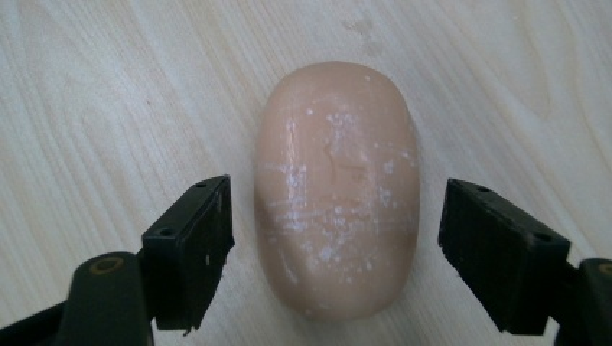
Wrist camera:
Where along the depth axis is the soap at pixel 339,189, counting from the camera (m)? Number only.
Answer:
0.103
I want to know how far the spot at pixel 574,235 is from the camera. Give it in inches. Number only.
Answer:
5.1
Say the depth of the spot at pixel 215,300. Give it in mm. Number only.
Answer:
126
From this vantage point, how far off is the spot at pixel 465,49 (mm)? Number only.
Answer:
132
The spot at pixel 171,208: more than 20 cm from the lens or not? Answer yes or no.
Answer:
no
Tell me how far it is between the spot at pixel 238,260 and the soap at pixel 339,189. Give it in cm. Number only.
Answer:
5.4
